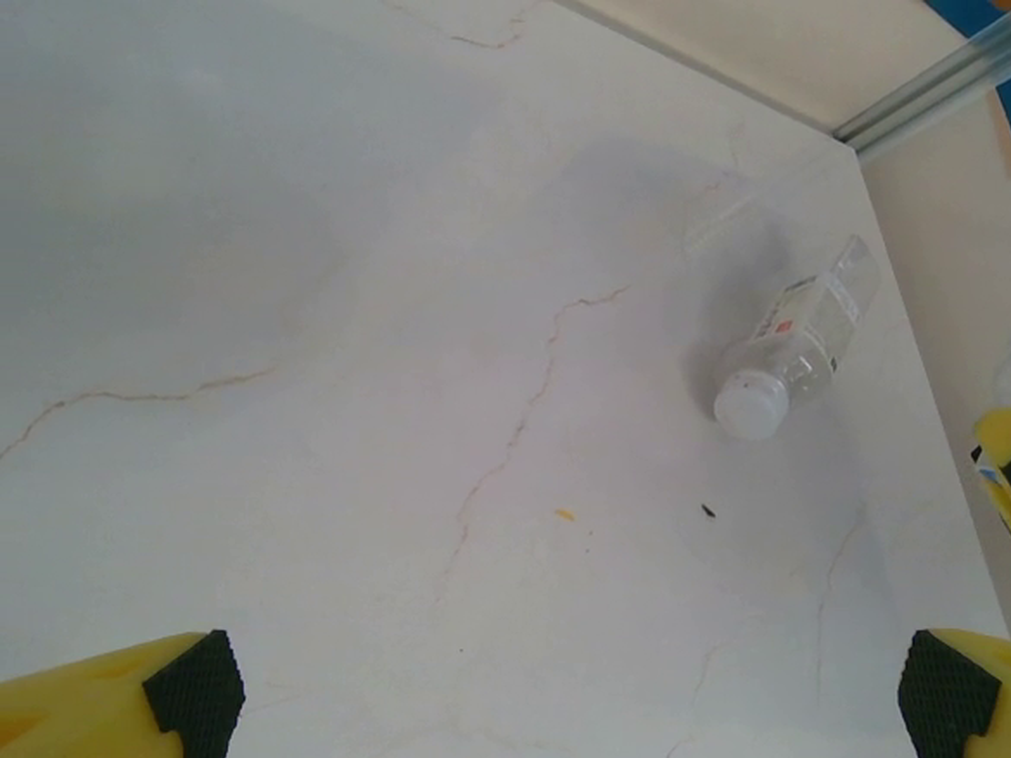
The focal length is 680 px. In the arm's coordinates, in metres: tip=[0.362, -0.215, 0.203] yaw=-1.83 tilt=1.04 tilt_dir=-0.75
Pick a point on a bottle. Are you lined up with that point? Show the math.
Bottle: pixel (773, 370)
Where the gripper would land, going straight down: (221, 694)
Gap right in the image ≈ 0.260 m
Gap up in the image ≈ 0.180 m
Image right, in the arm's axes = (cos(yaw), sin(yaw)) = (cos(-1.83), sin(-1.83)) = (-0.256, -0.967)
Image up, in the arm's axes = (-sin(yaw), cos(yaw)) = (0.967, -0.256)
Move = gap right · image right + gap up · image up = 0.260 · (-0.256, -0.967) + 0.180 · (0.967, -0.256) = (0.107, -0.297) m
Target = tip + move = (0.362, -0.215) + (0.107, -0.297) = (0.469, -0.512) m
Length of the move = √(0.107² + (-0.297)²) = 0.316 m
Lined up (within 0.02 m)? 0.316 ≥ 0.02, so no
